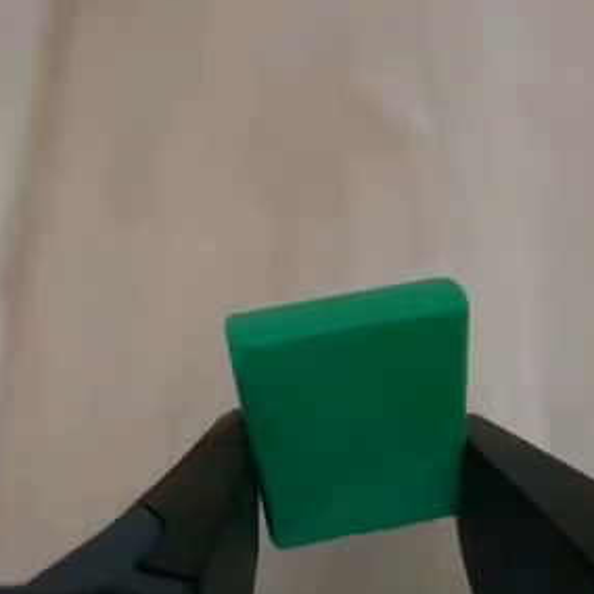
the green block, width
roughly 29mm
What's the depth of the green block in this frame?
roughly 86mm
